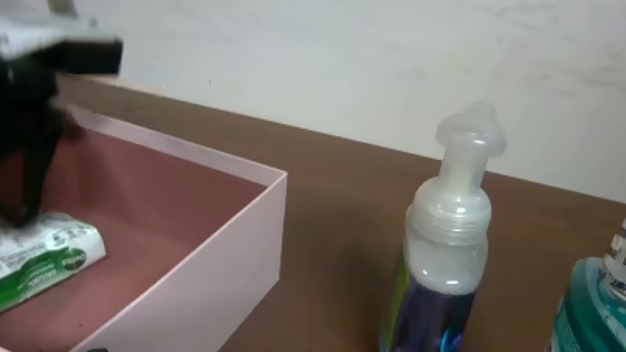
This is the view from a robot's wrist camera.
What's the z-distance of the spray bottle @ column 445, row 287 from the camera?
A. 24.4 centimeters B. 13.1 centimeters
A
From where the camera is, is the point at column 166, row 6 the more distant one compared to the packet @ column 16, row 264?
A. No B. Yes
B
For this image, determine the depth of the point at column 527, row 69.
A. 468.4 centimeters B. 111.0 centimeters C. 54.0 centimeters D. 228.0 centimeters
C
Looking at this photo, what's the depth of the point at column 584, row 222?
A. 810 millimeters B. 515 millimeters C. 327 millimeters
B
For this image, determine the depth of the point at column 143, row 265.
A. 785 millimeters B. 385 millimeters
B
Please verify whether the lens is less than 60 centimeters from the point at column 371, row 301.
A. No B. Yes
B
